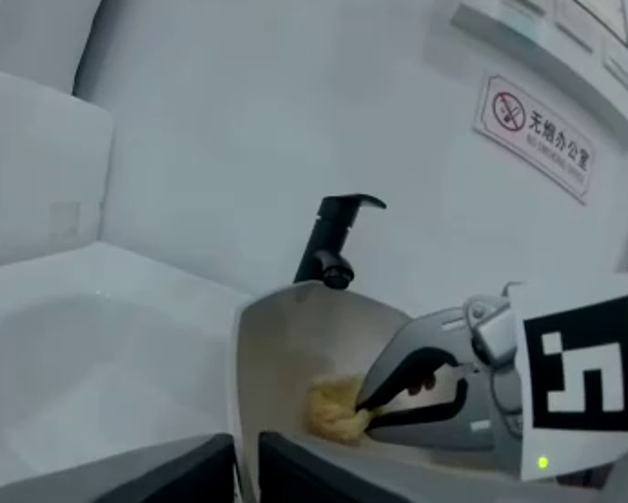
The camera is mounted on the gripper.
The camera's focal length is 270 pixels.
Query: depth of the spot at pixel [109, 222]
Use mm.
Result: 403 mm
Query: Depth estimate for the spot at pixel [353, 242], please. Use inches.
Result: 17 in
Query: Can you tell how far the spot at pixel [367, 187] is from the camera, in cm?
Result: 42 cm
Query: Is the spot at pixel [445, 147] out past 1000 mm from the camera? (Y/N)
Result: N
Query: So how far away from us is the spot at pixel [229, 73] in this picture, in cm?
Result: 39 cm
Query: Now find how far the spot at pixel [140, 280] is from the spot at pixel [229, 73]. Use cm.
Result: 35 cm
